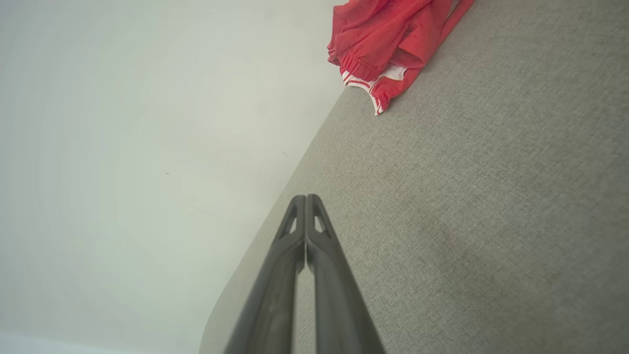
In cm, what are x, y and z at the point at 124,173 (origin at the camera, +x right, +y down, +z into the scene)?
(-47.7, -5.6, 59.0)

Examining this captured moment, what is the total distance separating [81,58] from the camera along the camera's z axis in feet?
1.510

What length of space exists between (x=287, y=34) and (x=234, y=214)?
469mm

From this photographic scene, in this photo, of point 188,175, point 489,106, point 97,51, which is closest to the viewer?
point 489,106

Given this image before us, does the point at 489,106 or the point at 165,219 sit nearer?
the point at 489,106

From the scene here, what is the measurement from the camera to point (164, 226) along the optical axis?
67.4 centimetres

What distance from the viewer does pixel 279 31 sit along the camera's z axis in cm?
51.0

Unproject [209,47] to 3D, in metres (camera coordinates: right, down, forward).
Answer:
(-0.226, -0.314, 0.503)

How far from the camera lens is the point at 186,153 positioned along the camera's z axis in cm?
59.5

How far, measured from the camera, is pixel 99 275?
71.4 centimetres

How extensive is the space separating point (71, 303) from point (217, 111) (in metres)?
0.767

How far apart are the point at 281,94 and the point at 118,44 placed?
13.33 inches

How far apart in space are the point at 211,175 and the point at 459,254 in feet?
1.987

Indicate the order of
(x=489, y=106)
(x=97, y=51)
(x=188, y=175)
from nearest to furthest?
(x=489, y=106), (x=97, y=51), (x=188, y=175)

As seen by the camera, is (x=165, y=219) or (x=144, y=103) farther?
(x=165, y=219)

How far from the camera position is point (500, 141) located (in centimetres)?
16.2

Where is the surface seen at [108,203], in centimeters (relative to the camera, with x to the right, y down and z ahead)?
(-54.5, 2.0, 61.8)

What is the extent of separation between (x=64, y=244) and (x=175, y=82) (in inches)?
22.31

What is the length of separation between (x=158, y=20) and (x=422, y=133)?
1.816 ft

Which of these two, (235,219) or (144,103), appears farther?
(235,219)

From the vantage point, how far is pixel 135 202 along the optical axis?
63.1 centimetres

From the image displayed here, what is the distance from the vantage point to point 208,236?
2.319 ft

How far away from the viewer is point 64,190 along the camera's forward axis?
57.6 centimetres
